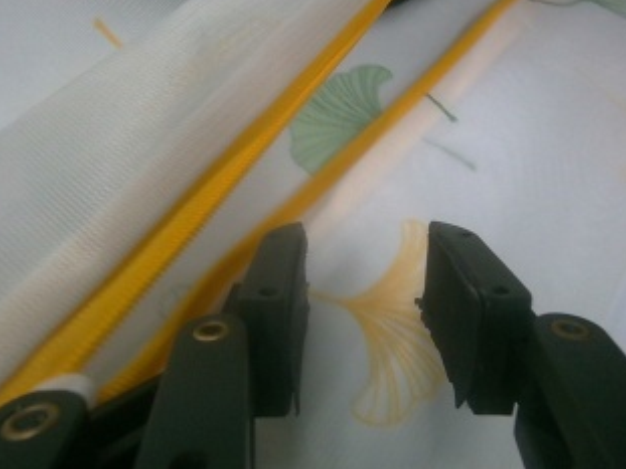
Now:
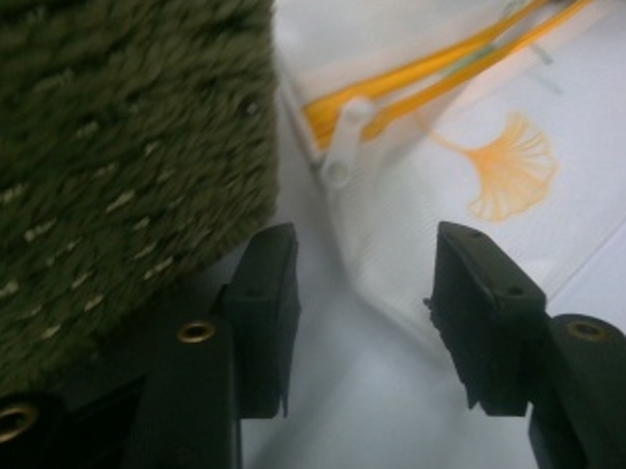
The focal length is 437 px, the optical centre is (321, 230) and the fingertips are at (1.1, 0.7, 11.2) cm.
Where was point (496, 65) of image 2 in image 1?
[381, 141]
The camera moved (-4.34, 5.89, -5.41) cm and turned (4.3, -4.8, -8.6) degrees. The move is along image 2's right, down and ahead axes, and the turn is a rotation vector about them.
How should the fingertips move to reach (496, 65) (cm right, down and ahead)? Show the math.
Match in image 1: (381, 141)
Lens distortion: small
Corrected for the turn = (381, 141) rotated by (-4.3, 4.8, 8.6) degrees = (428, 186)
Parallax in y = 186 - 65 = 121 px
Pixels from centre = 186 - 230 = -44 px
Depth = (focal length * move down - pixels from centre * move ahead) / parallax = (437 * 5.89 - (-44) * (-5.41)) / 121 = (2573.93 - 238.04) / 121 = 2335.89 / 121 = 19.3 cm
Right of the camera = (x - centre x) * depth / focal length = (496 - 321) * 19.3 / 437 = 7.7 cm
Down from the camera = (y - centre y) * depth / focal length = (65 - 230) * 19.3 / 437 = -7.3 cm
Offset = (right, down, depth) - fingertips = (7.7, -7.3, 19.3) - (1.1, 0.7, 11.2) = (6.6, -8.0, 8.1) cm
Is that point where the fingertips would close? no
